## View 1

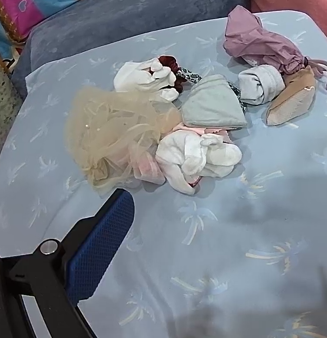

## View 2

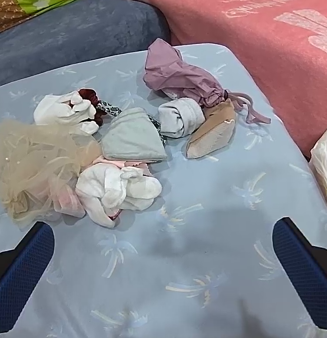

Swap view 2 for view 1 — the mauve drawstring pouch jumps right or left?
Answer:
Right.
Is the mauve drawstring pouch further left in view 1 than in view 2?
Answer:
No.
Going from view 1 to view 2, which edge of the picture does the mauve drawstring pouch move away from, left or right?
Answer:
Right.
